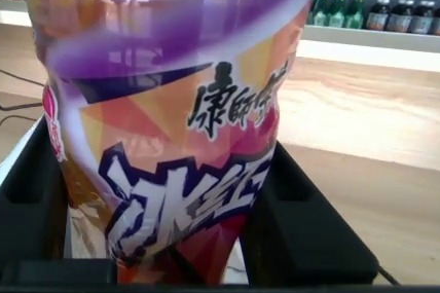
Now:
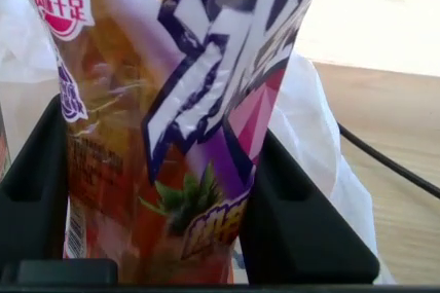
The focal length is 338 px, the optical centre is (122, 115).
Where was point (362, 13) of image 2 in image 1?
[325, 114]
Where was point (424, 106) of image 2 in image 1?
[359, 180]
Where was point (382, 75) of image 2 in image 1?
[340, 156]
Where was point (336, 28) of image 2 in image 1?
[309, 122]
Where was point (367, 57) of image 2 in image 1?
[332, 142]
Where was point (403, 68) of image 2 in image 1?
[357, 151]
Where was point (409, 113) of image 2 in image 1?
[348, 184]
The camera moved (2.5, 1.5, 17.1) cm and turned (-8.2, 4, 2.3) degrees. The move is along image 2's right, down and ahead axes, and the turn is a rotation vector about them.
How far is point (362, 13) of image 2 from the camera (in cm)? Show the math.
Match in image 1: (325, 114)
Lens distortion: small
With the camera's turn undone = (325, 114) rotated by (8.2, -4, -2.3) degrees = (295, 59)
Disparity in x = 295 − 362 = -67 px
Pixels from centre = 295 − 122 = 173 px
Depth = (focal length × move right − pixels from centre × move ahead) / disparity = (338 × 2.5 − 173 × 17.1) / (-67) = (845 − 2958.3) / (-67) = -2113.3 / (-67) = 31.5 cm
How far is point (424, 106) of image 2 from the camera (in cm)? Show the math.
Match in image 1: (359, 180)
Lens distortion: small
With the camera's turn undone = (359, 180) rotated by (8.2, -4, -2.3) degrees = (324, 121)
Disparity in x = 324 − 424 = -100 px
Pixels from centre = 324 − 122 = 202 px
Depth = (focal length × move right − pixels from centre × move ahead) / disparity = (338 × 2.5 − 202 × 17.1) / (-100) = (845 − 3454.2) / (-100) = -2609.2 / (-100) = 26.1 cm
